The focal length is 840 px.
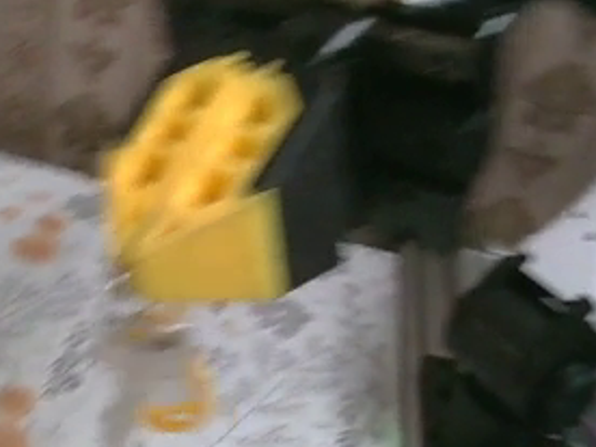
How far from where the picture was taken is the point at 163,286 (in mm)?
205

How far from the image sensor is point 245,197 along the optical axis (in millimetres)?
199

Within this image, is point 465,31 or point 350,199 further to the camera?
point 350,199

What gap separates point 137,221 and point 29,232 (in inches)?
20.46

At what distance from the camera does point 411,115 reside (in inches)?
9.26

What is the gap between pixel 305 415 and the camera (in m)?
0.589

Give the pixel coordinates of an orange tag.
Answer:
(173,389)

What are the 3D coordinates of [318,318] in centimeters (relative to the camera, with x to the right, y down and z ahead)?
(1.5, 7.7, 68.9)

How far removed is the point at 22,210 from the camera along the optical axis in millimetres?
715

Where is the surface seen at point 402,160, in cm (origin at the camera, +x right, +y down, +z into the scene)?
(2.8, -1.7, 24.2)

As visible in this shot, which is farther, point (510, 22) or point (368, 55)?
point (510, 22)

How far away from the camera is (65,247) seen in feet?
2.245

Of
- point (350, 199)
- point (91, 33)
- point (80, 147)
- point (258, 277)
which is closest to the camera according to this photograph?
point (258, 277)

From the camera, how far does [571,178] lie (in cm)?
82.2

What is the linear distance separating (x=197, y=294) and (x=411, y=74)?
0.081 metres

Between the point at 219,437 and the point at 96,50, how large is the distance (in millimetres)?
418

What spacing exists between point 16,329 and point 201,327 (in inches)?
5.55

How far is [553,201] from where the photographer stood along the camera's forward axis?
83.4 cm
